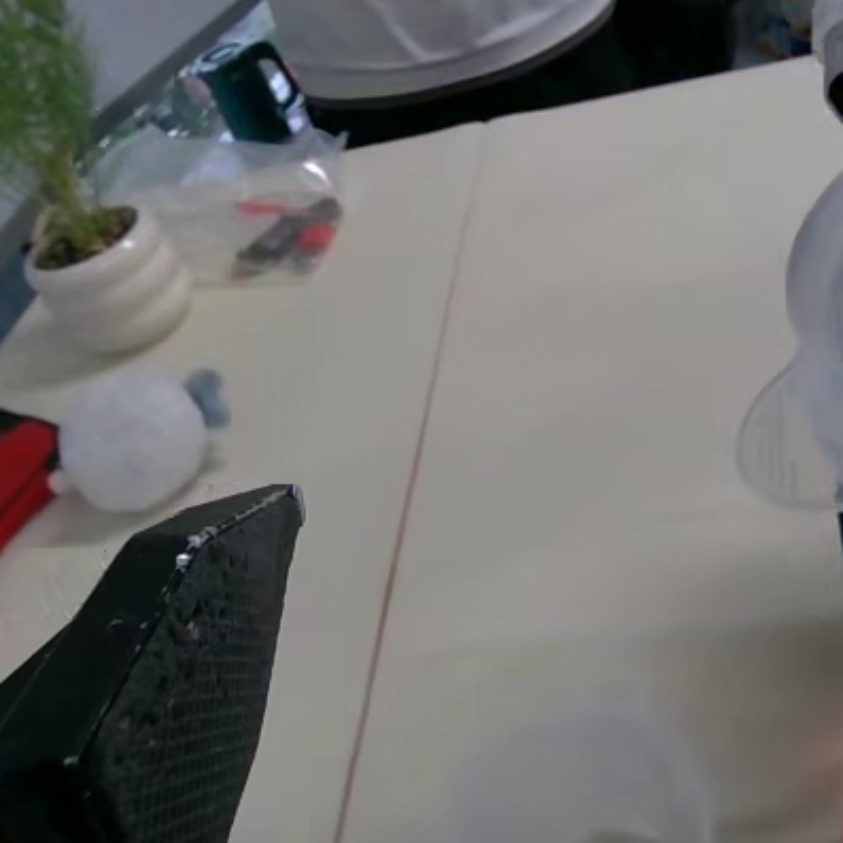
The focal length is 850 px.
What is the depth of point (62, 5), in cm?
50.3
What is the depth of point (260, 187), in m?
0.66
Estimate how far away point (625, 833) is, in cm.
29.0
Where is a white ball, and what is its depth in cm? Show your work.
Position in the image: (134, 434)
Edges: (73, 485), (190, 397)
Apparent size = sqrt((190 - 73)^2 + (485 - 397)^2) = 146 px
Real size ≈ 7.7 cm
Depth = focal length * real size / apparent size = 850 * 7.7 / 146 = 44.8 cm
